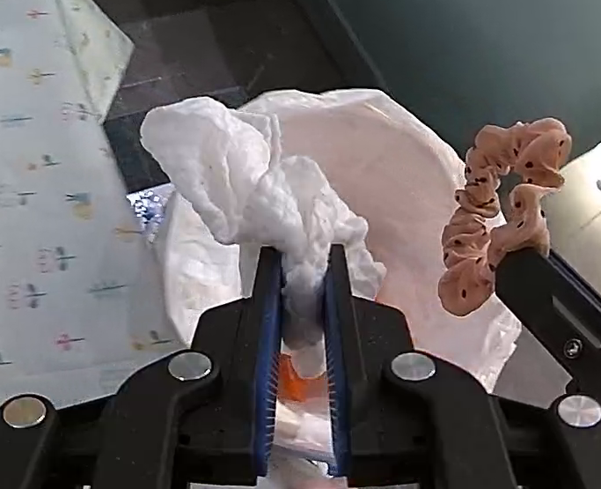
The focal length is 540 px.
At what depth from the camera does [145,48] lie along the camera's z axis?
2.970ft

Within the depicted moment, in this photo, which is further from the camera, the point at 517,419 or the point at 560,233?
the point at 560,233

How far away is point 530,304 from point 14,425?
133 millimetres

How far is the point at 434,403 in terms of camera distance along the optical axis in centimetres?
7.7

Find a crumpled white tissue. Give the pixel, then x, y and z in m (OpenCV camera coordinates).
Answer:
(263,190), at (-0.009, -0.013, 0.128)

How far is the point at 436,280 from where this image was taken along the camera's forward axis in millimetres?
459

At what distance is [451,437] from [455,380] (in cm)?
1.3

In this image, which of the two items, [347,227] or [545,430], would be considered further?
[347,227]

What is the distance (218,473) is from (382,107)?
0.36 meters

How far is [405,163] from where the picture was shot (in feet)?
1.42

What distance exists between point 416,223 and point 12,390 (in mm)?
342

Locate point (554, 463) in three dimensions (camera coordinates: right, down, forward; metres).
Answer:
(0.036, 0.034, 0.070)

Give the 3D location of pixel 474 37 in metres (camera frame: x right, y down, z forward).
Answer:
(0.209, -0.238, 0.584)

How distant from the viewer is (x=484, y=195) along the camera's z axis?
0.20m

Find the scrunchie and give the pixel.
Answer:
(502, 217)

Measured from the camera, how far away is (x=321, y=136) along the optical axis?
405 millimetres

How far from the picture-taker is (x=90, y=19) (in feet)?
1.65

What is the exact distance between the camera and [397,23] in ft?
2.00

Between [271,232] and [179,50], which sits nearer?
[271,232]
